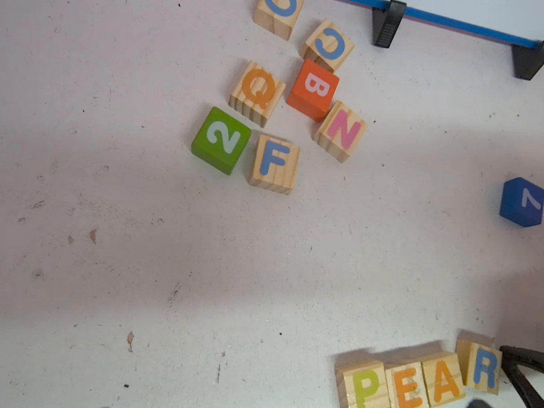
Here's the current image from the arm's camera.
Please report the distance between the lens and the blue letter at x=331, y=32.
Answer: 25.2 centimeters
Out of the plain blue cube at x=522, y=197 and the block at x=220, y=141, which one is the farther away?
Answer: The plain blue cube
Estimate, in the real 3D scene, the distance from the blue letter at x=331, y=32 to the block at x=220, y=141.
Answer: 12.3 centimeters
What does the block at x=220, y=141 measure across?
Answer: 3.0 centimeters
